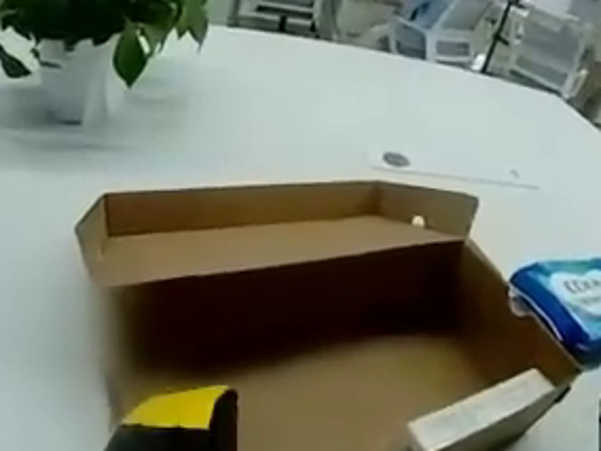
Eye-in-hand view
> Please give distance of the shoe box located at [297, 318] from the spot at [64, 142].
16.2 inches.
> Please give distance of the spot at [456, 138] from the spot at [343, 346].
19.9 inches.
> Please give distance of the spot at [574, 428] from the spot at [360, 170].
16.4 inches.
> Please give distance of the spot at [208, 284] from the spot at [252, 403].
3.7 inches.
> Say how much deeper the spot at [360, 170] sits than the shoe box located at [297, 318].
10.1 inches.
